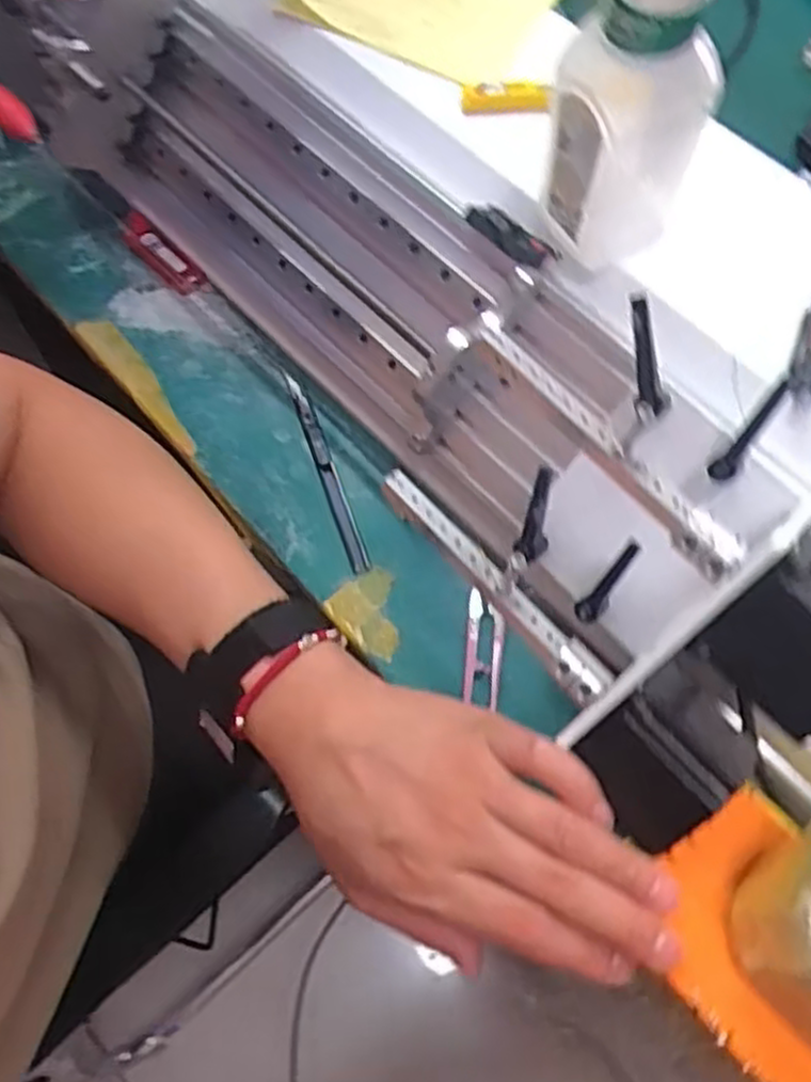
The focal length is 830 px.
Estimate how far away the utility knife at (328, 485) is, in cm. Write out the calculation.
Edge pixels: (292, 377), (363, 574)
Actual size across the line of sight ≈ 13.6 cm
Size in the image = √((363 − 292)² + (574 − 377)²) = 209 px
Depth = focal length × actual size / size in the image = 830 × 13.6 / 209 = 54.0 cm
